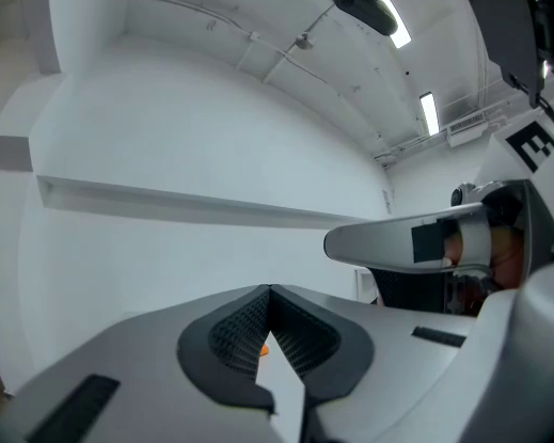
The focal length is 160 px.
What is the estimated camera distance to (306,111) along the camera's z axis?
1.982m

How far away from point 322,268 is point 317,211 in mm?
669

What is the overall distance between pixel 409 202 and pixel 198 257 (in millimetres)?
4776

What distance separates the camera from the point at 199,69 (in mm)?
1043

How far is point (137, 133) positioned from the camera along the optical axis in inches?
28.75

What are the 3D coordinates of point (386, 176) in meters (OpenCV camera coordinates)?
(3.056, -1.187, 3.889)

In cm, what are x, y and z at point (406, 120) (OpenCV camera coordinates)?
(264.3, -197.3, 239.2)

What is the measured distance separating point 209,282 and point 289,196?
0.966 metres

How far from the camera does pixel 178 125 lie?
35.84 inches

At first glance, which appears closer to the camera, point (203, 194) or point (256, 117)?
point (203, 194)

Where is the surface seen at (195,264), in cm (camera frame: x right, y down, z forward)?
(-55.3, 30.2, 102.1)

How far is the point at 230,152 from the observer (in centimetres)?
114.3

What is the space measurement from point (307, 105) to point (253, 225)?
6.470ft

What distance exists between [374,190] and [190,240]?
3285mm

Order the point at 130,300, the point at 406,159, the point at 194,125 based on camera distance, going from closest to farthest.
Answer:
the point at 130,300 → the point at 194,125 → the point at 406,159

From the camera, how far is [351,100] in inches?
82.71

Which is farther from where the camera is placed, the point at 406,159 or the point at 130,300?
the point at 406,159

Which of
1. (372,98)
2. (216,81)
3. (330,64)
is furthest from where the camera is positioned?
(372,98)

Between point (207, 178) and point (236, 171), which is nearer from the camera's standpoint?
point (207, 178)

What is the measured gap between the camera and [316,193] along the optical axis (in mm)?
1712

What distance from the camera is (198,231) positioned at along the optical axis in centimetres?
106.4

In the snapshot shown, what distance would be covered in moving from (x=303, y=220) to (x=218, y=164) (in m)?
1.062

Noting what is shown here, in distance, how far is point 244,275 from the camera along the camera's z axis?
123.0cm
